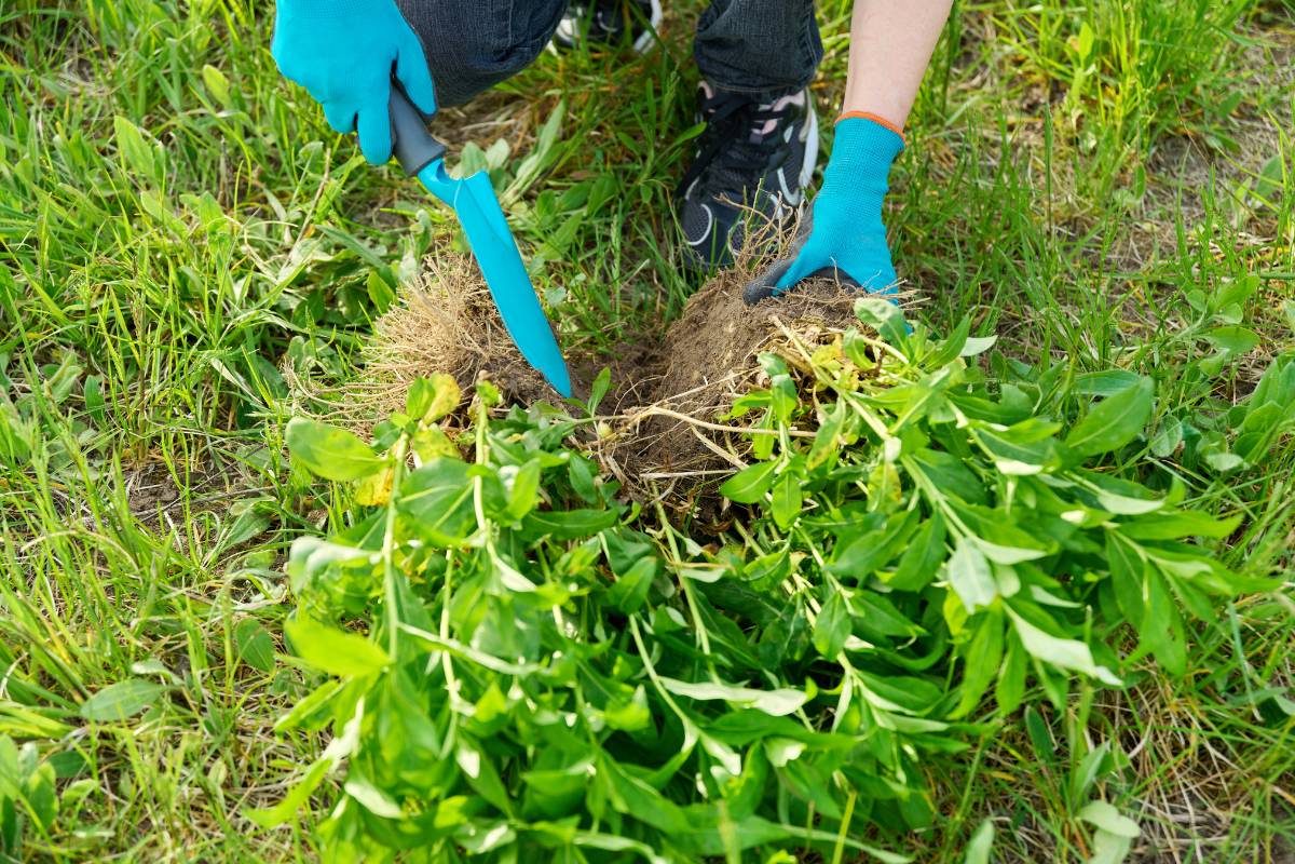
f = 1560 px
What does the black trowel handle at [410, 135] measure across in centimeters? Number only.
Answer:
3
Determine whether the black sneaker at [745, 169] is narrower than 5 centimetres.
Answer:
No
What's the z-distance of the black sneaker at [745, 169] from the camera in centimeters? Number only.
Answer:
148
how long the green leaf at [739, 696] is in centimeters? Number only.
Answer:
9
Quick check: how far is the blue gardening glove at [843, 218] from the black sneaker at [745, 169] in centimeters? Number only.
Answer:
22
